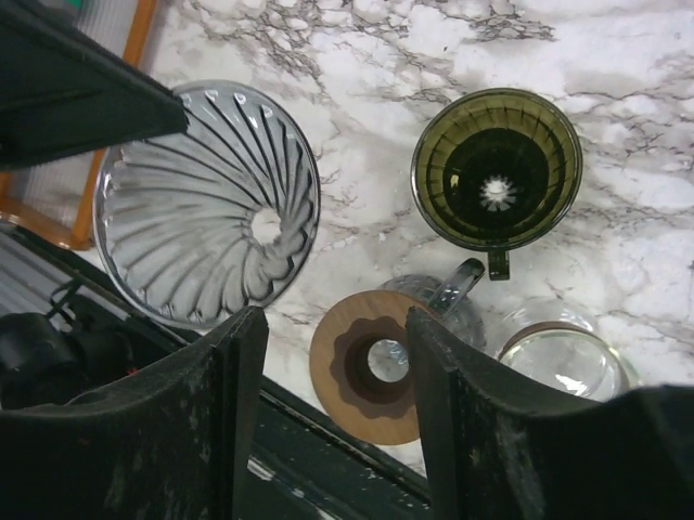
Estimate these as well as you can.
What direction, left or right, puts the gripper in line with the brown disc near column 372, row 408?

Right.

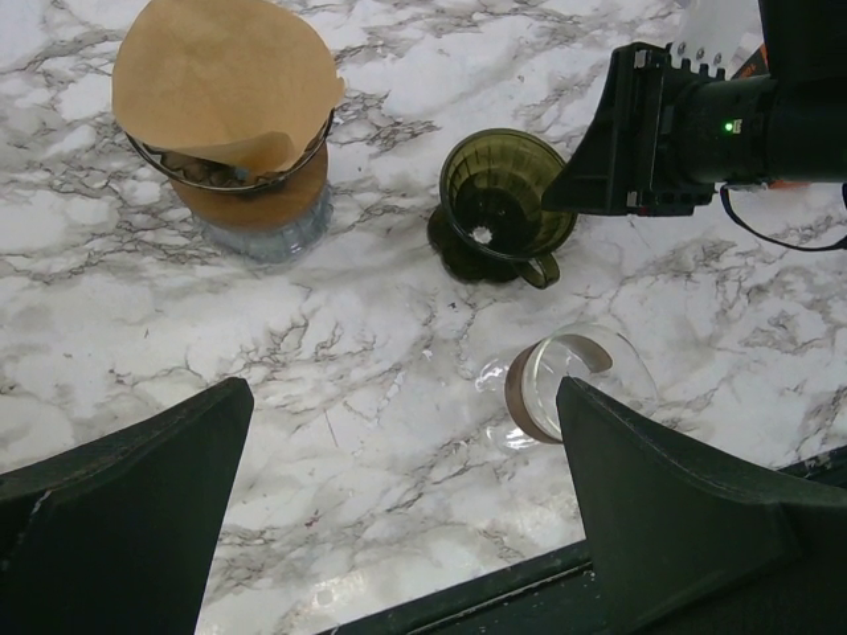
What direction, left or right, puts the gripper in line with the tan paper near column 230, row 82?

Left.

